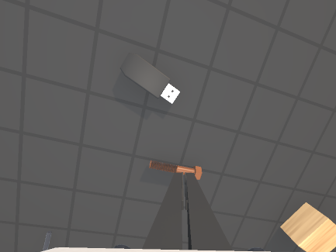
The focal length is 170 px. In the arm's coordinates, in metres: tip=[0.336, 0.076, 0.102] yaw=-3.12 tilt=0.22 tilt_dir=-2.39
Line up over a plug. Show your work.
Plug: at (148, 78)
Spot straight below the gripper: (172, 146)
Offset right in the picture: about -0.020 m
Offset up in the picture: about 0.061 m
Picture right, in the arm's axes = (cos(yaw), sin(yaw)) = (cos(-3.12), sin(-3.12)) = (-1.000, -0.022)
Picture up, in the arm's axes = (-sin(yaw), cos(yaw)) = (0.022, -1.000)
Move = offset right * picture right + offset up * picture up = -0.020 * (-1.000, -0.022) + 0.061 * (0.022, -1.000) = (0.021, -0.061) m
Target = tip + move = (0.336, 0.076) + (0.021, -0.061) = (0.357, 0.015) m
Length of the move = sqrt(0.021^2 + (-0.061)^2) = 0.065 m
Lined up before moving (within 0.02 m)? 0.065 >= 0.02, so no
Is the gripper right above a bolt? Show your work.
Bolt: at (176, 168)
Spot straight below the gripper: (172, 146)
Offset right in the picture: about 0.003 m
Offset up in the picture: about -0.019 m
Picture right, in the arm's axes = (cos(yaw), sin(yaw)) = (cos(-3.12), sin(-3.12)) = (-1.000, -0.022)
Picture up, in the arm's axes = (-sin(yaw), cos(yaw)) = (0.022, -1.000)
Move = offset right * picture right + offset up * picture up = 0.003 * (-1.000, -0.022) + (-0.019) * (0.022, -1.000) = (-0.003, 0.019) m
Target = tip + move = (0.336, 0.076) + (-0.003, 0.019) = (0.333, 0.095) m
Length of the move = sqrt((-0.003)^2 + 0.019^2) = 0.019 m
Lined up (within 0.02 m)? 0.019 < 0.02, so yes
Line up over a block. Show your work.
Block: at (313, 230)
Spot straight below the gripper: (172, 146)
Offset right in the picture: about 0.147 m
Offset up in the picture: about -0.094 m
Picture right, in the arm's axes = (cos(yaw), sin(yaw)) = (cos(-3.12), sin(-3.12)) = (-1.000, -0.022)
Picture up, in the arm's axes = (-sin(yaw), cos(yaw)) = (0.022, -1.000)
Move = offset right * picture right + offset up * picture up = 0.147 * (-1.000, -0.022) + (-0.094) * (0.022, -1.000) = (-0.149, 0.091) m
Target = tip + move = (0.336, 0.076) + (-0.149, 0.091) = (0.187, 0.167) m
Length of the move = sqrt((-0.149)^2 + 0.091^2) = 0.175 m
Lined up before moving (within 0.02 m)? 0.175 >= 0.02, so no
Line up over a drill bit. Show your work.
Drill bit: at (47, 240)
Spot straight below the gripper: (172, 146)
Offset right in the picture: about -0.129 m
Offset up in the picture: about -0.091 m
Picture right, in the arm's axes = (cos(yaw), sin(yaw)) = (cos(-3.12), sin(-3.12)) = (-1.000, -0.022)
Picture up, in the arm's axes = (-sin(yaw), cos(yaw)) = (0.022, -1.000)
Move = offset right * picture right + offset up * picture up = -0.129 * (-1.000, -0.022) + (-0.091) * (0.022, -1.000) = (0.127, 0.094) m
Target = tip + move = (0.336, 0.076) + (0.127, 0.094) = (0.463, 0.170) m
Length of the move = sqrt(0.127^2 + 0.094^2) = 0.158 m
Lined up before moving (within 0.02 m)? 0.158 >= 0.02, so no
